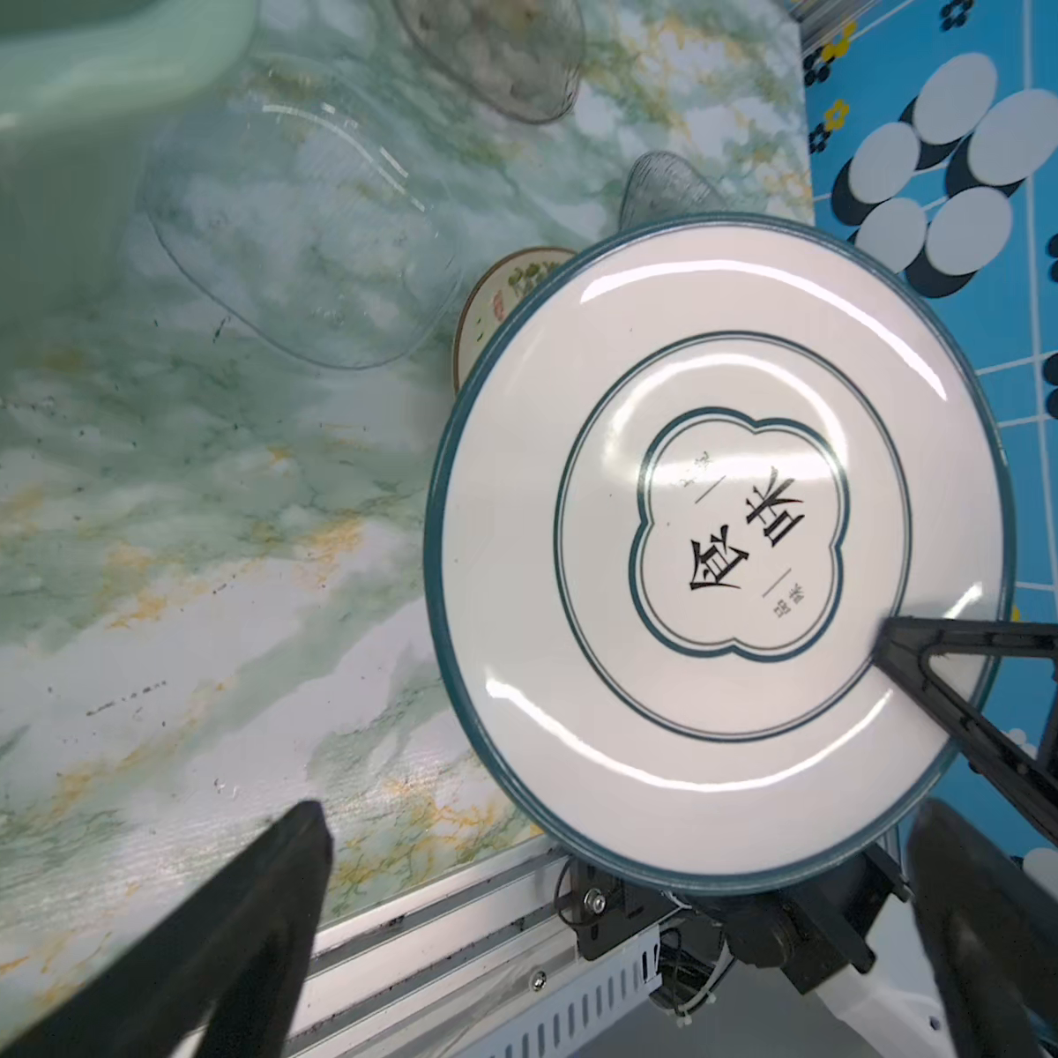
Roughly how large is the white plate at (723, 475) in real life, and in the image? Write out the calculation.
Physical size ≈ 18.8 cm
Opposite edges: (591, 858), (840, 242)
Size in pixels = √((840 - 591)² + (858 - 242)²) = 664 px
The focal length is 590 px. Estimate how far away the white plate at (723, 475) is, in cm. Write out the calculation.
Depth = focal length × physical size / size in pixels = 590 × 18.8 / 664 = 16.7 cm
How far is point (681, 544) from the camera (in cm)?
18.2
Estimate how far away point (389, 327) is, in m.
0.351
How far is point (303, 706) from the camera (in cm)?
30.5
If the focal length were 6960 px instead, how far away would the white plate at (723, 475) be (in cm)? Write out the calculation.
Depth = focal length × physical size / size in pixels = 6960 × 18.8 / 664 = 197.1 cm
